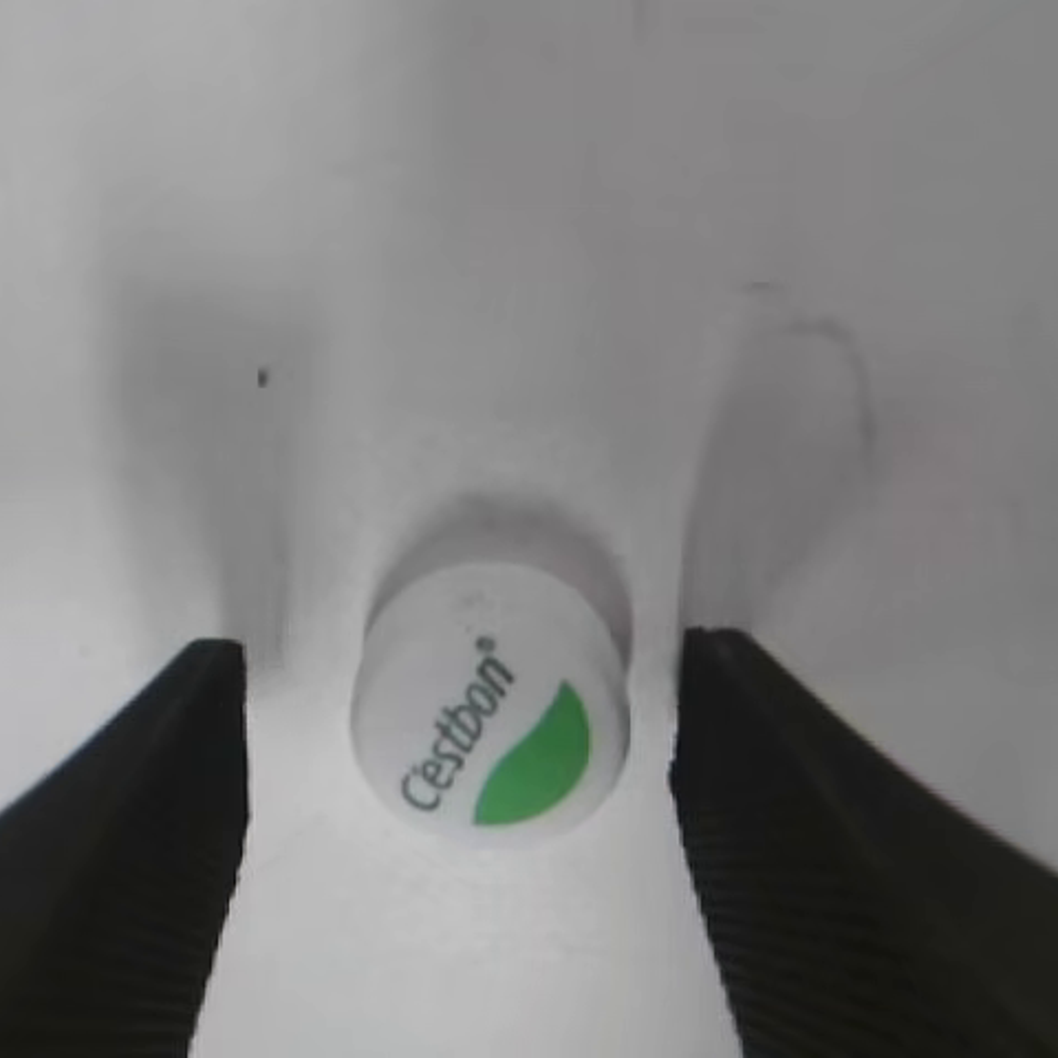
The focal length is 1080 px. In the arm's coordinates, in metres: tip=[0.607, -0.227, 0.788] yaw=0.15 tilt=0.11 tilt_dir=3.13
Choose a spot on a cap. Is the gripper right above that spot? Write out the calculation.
Cap: at (490, 719)
Where the gripper would land: (464, 715)
Gap right in the image ~ 0.003 m
Gap up in the image ~ 0.006 m
Image right, in the arm's axes = (cos(yaw), sin(yaw)) = (cos(0.15), sin(0.15)) = (0.989, 0.149)
Image up, in the arm's axes = (-sin(yaw), cos(yaw)) = (-0.149, 0.989)
Move = gap right * image right + gap up * image up = 0.003 * (0.989, 0.149) + 0.006 * (-0.149, 0.989) = (0.002, 0.006) m
New position = tip + move = (0.607, -0.227) + (0.002, 0.006) = (0.609, -0.221) m
Length of the move = sqrt(0.002**2 + 0.006**2) = 0.006 m
Lined up (within 0.02 m)? 0.006 < 0.02, so yes
